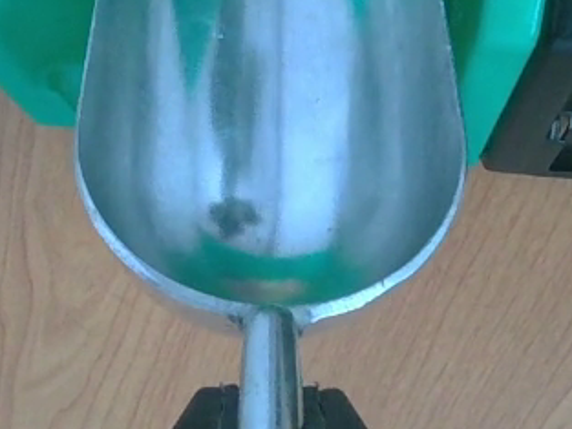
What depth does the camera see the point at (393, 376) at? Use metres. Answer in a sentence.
Relative to the camera, the point at (393, 376) sits at a depth of 0.247 m.
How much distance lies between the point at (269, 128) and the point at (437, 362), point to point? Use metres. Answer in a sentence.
The point at (437, 362) lies at a distance from the point at (269, 128) of about 0.154 m.
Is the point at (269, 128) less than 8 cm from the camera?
no
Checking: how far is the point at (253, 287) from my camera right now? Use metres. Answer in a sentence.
In camera coordinates, the point at (253, 287) has a depth of 0.100 m.
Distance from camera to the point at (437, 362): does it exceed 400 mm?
no
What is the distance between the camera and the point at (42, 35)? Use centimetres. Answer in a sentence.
The camera is separated from the point at (42, 35) by 17.1 cm.
